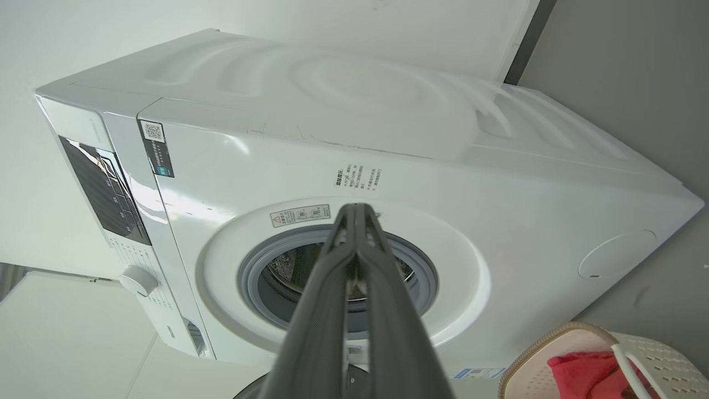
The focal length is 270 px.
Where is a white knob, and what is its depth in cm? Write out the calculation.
Position in the image: (135, 280)
Edges: (124, 270), (151, 291)
Apparent size = √((151 − 124)² + (291 − 270)²) = 34 px
True size ≈ 5.3 cm
Distance from the camera = focal length × true size ÷ apparent size = 270 × 5.3 ÷ 34 = 42.1 cm
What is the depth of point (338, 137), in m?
0.298
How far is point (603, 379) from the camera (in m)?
0.381
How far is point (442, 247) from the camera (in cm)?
41.2
